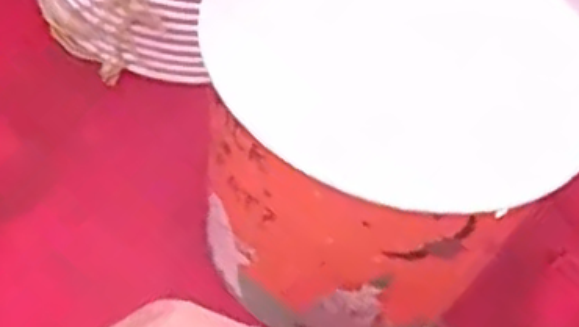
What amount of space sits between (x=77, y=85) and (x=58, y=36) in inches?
1.60

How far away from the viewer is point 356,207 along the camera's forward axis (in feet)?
1.163

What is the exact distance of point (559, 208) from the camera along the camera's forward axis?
545 mm

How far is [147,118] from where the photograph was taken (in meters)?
0.520

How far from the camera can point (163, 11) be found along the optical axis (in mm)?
499

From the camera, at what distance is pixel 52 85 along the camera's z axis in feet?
1.696

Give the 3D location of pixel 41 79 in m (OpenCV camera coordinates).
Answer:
(-0.134, -0.046, 0.517)

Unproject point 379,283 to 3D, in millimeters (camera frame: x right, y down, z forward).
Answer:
(36, 48, 395)

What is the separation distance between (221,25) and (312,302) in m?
0.126

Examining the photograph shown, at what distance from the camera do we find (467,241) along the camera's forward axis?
377 millimetres

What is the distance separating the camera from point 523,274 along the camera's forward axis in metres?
0.523

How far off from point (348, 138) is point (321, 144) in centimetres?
1.2

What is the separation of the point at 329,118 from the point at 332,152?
1.7cm

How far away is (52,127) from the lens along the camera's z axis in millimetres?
499

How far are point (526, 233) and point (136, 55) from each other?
0.234 meters

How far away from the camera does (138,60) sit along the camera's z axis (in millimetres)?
534

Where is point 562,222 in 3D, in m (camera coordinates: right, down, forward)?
(0.149, 0.032, 0.542)
